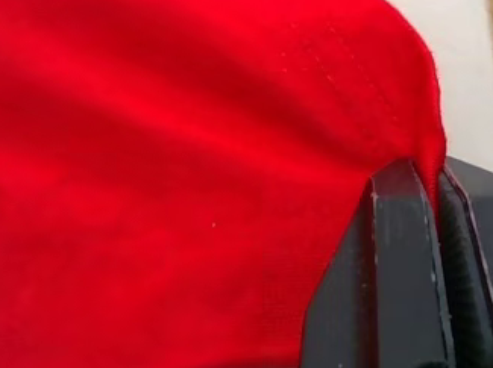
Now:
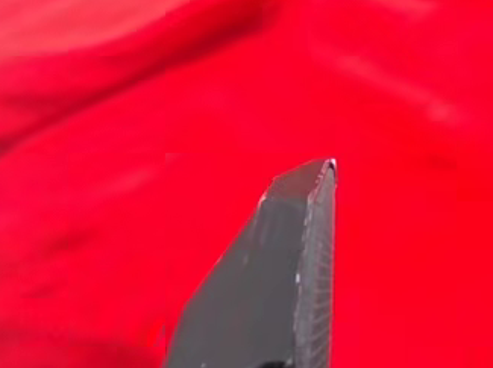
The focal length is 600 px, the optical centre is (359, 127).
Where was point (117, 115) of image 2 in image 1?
out of view
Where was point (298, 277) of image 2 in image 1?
on the gripper
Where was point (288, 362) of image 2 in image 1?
on the gripper
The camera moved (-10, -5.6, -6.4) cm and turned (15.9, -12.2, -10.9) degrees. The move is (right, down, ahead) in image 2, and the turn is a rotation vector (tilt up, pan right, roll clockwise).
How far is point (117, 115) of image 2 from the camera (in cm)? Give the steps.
Match in image 1: out of view, so can't triangulate
Depth ≈ 20.8 cm
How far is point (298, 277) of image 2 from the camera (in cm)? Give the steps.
Match in image 1: it moves with the camera, so can't triangulate
Depth ≈ 6.5 cm
